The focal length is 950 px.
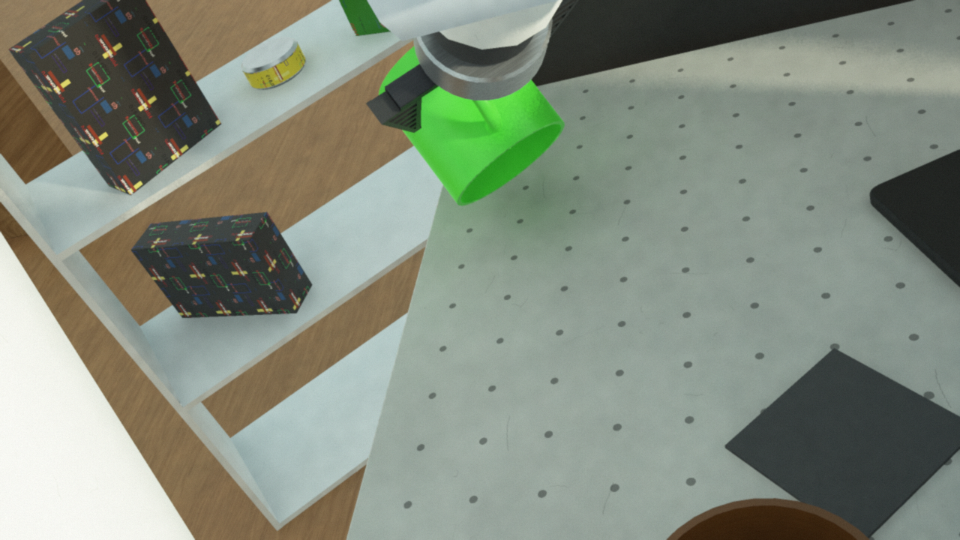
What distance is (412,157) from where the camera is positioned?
5.335ft

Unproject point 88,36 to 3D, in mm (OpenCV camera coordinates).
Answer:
(-461, -275, 1123)

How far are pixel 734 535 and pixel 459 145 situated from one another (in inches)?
13.02

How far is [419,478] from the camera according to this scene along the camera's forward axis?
1.724 feet

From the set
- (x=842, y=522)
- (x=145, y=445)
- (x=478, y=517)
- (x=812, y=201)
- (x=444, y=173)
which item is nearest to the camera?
(x=842, y=522)

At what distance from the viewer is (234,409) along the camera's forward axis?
178.1 centimetres

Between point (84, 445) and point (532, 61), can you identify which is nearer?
point (84, 445)

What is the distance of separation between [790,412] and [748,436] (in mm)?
24

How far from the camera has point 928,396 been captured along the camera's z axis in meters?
0.455

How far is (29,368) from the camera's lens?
176 mm

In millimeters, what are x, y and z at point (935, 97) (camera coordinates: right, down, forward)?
(293, -111, 614)

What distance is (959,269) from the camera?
0.494 meters

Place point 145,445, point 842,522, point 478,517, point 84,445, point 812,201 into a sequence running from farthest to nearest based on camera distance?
point 145,445
point 812,201
point 478,517
point 842,522
point 84,445

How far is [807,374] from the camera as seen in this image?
48.6 cm

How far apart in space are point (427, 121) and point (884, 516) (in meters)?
0.351

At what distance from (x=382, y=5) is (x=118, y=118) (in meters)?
0.887

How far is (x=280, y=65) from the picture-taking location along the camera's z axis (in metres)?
1.284

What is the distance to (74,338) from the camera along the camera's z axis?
7.055ft

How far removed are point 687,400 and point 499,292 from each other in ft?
0.526

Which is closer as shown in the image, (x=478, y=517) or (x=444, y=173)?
(x=478, y=517)

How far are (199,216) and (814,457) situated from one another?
2.113m

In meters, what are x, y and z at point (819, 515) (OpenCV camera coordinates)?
(0.114, 0.082, 0.320)
